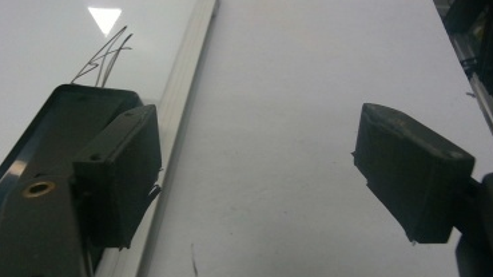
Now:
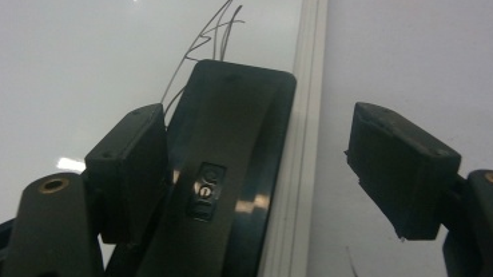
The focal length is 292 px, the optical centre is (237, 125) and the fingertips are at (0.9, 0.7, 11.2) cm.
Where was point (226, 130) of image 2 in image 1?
[65, 145]
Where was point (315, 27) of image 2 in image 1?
[191, 50]
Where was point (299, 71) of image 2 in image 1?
[170, 89]
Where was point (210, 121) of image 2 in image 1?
[53, 138]
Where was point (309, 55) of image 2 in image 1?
[181, 75]
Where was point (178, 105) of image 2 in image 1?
[29, 126]
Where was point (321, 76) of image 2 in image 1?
[187, 92]
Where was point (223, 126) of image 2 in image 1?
[64, 141]
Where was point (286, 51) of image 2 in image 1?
[162, 73]
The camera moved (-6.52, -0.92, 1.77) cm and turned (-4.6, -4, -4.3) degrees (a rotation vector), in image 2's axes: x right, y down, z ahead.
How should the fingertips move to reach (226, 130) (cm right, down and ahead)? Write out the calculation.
Match in image 1: (65, 145)
Lens distortion: small
Without the rotation = (65, 145) rotated by (4.6, 4, 4.3) degrees = (91, 110)
Shift in x = 91 − 226 = -135 px
Pixels from centre = 91 − 237 = -146 px
Depth = (focal length × move right − pixels from centre × move ahead) ÷ shift = (292 × (-6.52) − (-146) × 1.77) ÷ (-135) = (-1903.84 − (-258.42)) ÷ (-135) = -1645.42 ÷ (-135) = 12.2 cm
Right of the camera = (x − centre x) × depth ÷ focal length = (226 − 237) × 12.2 ÷ 292 = -0.5 cm
Down from the camera = (y − centre y) × depth ÷ focal length = (130 − 125) × 12.2 ÷ 292 = 0.2 cm
From the fingertips = (right, down, depth) − fingertips = (-0.5, 0.2, 12.2) − (0.9, 0.7, 11.2) = (-1.4, -0.5, 1.0) cm
If I closed now, would that point be between the fingertips? maybe
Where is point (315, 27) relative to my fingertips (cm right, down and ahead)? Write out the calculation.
Match in image 1: (191, 50)
Lens distortion: small
Without the rotation = (191, 50) rotated by (4.6, 4, 4.3) degrees = (218, 23)
Shift in x = 218 − 315 = -97 px
Pixels from centre = 218 − 237 = -19 px
Depth = (focal length × move right − pixels from centre × move ahead) ÷ shift = (292 × (-6.52) − (-19) × 1.77) ÷ (-97) = (-1903.84 − (-33.63)) ÷ (-97) = -1870.21 ÷ (-97) = 19.3 cm
Right of the camera = (x − centre x) × depth ÷ focal length = (315 − 237) × 19.3 ÷ 292 = 5.2 cm
Down from the camera = (y − centre y) × depth ÷ focal length = (27 − 125) × 19.3 ÷ 292 = -6.5 cm
From the fingertips = (right, down, depth) − fingertips = (5.2, -6.5, 19.3) − (0.9, 0.7, 11.2) = (4.3, -7.2, 8.1) cm
If I closed now, would that point be between the fingertips? no
